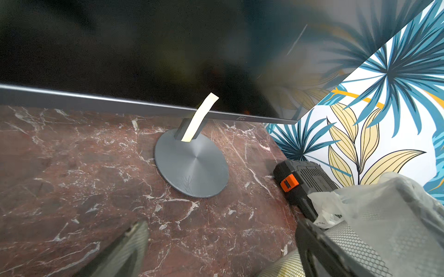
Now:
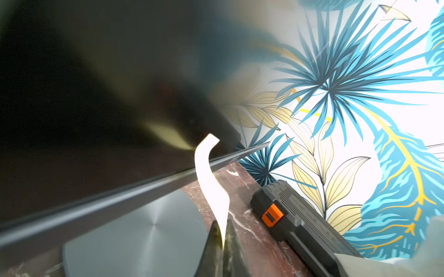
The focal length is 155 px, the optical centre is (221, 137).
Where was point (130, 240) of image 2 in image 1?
[182, 159]
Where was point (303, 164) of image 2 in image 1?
[340, 150]
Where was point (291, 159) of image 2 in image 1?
[329, 144]
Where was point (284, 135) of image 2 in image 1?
[325, 120]
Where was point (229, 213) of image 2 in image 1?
[250, 171]
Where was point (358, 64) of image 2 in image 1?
[434, 40]
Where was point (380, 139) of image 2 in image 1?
[443, 132]
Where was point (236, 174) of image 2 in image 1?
[268, 149]
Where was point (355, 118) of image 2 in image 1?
[415, 105]
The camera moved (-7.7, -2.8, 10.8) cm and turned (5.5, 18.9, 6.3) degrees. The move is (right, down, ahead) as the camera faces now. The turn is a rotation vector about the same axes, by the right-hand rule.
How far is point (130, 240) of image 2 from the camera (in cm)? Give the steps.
Same point in image 1: (182, 159)
Lens distortion: small, but non-square pixels can throw off triangulation
Depth by eye ≈ 20.2 cm
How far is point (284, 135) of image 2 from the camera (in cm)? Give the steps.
Same point in image 1: (325, 120)
Lens distortion: small
Without the rotation = (325, 120) rotated by (-5.5, -18.9, -6.3) degrees = (261, 129)
Parallax in x = 261 − 284 = -23 px
Pixels from centre = 261 − 221 = 40 px
Depth = (focal length × move right − pixels from centre × move ahead) ÷ parallax = (155 × (-7.7) − 40 × 10.8) ÷ (-23) = (-1193.5 − 432) ÷ (-23) = -1625.5 ÷ (-23) = 70.7 cm
